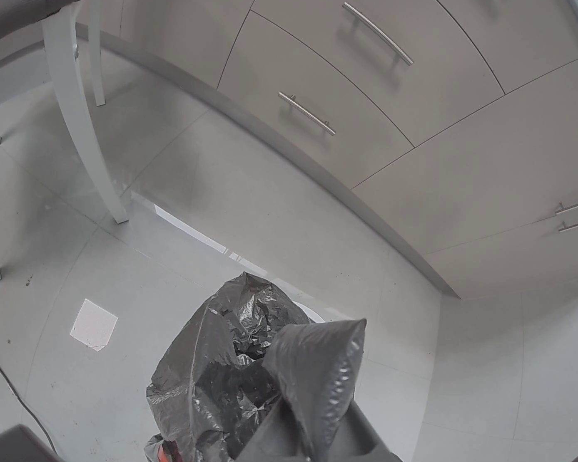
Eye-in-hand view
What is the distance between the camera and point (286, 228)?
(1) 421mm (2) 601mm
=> (2) 601mm
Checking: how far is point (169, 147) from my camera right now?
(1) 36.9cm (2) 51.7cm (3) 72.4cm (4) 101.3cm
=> (2) 51.7cm
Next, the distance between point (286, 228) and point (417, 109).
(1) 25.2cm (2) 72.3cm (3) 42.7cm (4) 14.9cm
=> (3) 42.7cm
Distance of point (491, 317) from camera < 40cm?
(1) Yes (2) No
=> (2) No
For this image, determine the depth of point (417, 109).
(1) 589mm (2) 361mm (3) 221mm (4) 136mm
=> (2) 361mm
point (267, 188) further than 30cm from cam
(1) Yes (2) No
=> (1) Yes
